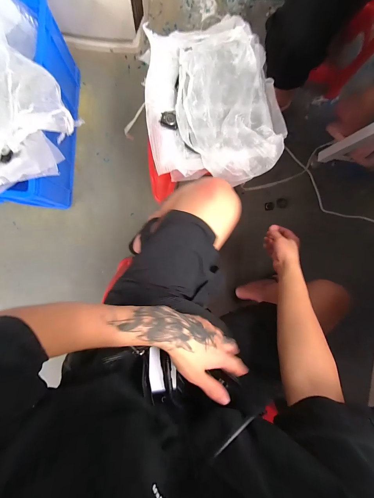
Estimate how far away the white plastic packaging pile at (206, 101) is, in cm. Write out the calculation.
Endpoints: (233, 16), (233, 186)
Physical size ~ 39.5 cm
Size in the image = 186 - 16 = 170 px
Focal length ~ 230 px
Depth = focal length * physical size / size in the image = 230 * 39.5 / 170 = 53.4 cm
